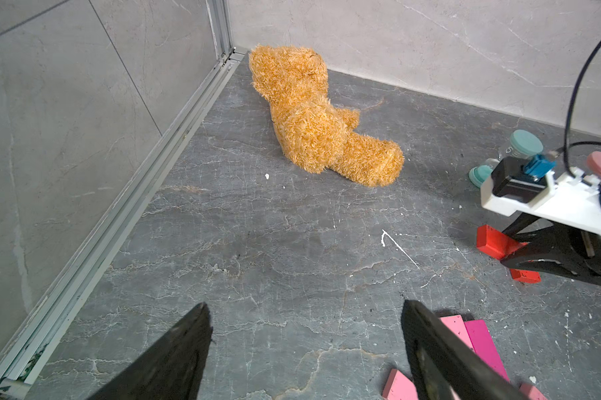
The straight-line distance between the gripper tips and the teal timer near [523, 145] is forty-one centimetres.
